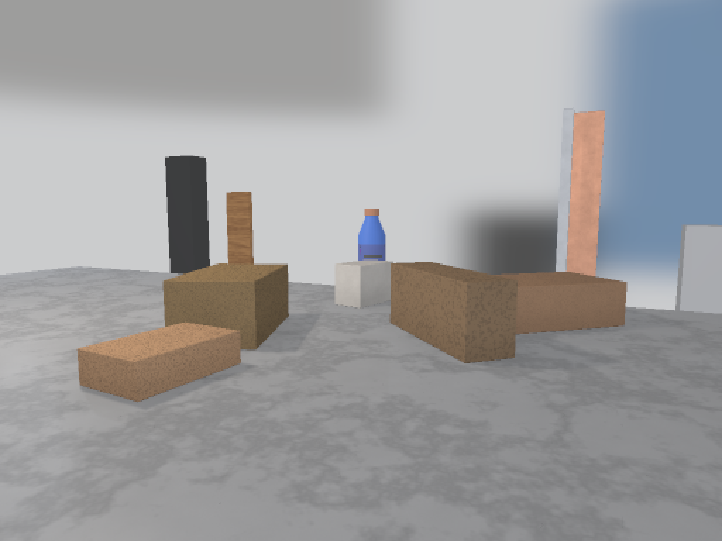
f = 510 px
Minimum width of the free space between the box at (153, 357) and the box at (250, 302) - 1.7 cm
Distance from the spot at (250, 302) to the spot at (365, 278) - 30.2 cm
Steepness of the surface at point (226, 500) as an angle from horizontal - 0 degrees
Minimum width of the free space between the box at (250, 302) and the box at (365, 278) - 12.2 cm
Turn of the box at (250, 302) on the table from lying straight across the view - 86 degrees
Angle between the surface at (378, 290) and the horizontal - 90 degrees
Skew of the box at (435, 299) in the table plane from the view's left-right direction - 71 degrees
